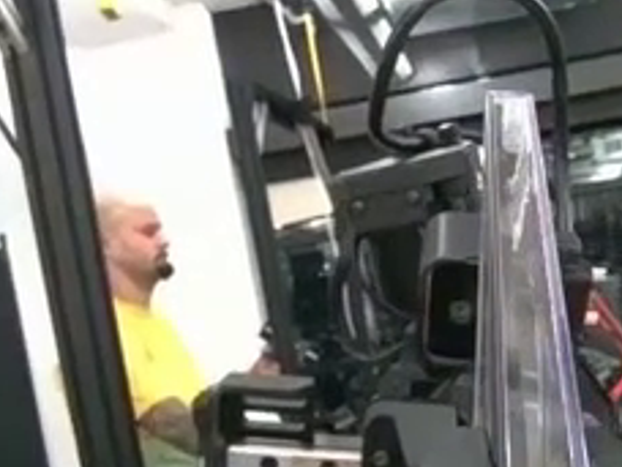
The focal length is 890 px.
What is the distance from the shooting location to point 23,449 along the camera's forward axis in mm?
3205

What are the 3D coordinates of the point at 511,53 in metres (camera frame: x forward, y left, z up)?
(4.836, -1.103, 0.980)

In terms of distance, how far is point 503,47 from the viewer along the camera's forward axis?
4.849 metres

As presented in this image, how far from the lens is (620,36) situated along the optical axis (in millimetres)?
4534

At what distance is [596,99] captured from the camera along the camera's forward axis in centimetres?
459.5

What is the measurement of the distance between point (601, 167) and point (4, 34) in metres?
4.273

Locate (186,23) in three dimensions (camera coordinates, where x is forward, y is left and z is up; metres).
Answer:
(4.186, 0.521, 0.919)

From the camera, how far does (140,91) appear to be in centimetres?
402.8

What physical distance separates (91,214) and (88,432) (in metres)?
0.160

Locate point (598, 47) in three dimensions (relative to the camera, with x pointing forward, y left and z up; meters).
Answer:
(4.564, -1.508, 0.973)

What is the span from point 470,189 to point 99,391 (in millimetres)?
405

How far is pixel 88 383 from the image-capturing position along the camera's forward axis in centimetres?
67.1

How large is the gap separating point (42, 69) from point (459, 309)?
0.468m

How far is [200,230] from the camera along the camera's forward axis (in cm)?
388.1

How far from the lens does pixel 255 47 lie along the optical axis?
457.7cm

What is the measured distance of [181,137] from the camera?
3972mm

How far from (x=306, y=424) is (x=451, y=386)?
0.053 meters
